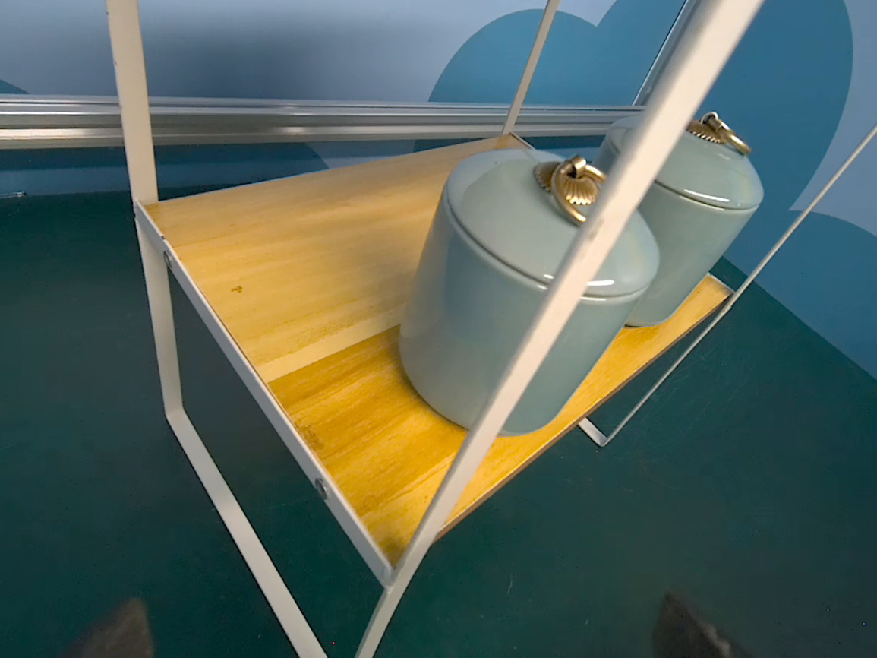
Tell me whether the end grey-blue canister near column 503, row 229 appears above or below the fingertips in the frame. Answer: Above
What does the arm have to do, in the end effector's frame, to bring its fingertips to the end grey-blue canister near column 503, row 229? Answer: Right by 3.1 cm / up by 3.9 cm / forward by 8.4 cm
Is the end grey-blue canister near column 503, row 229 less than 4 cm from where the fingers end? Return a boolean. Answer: False
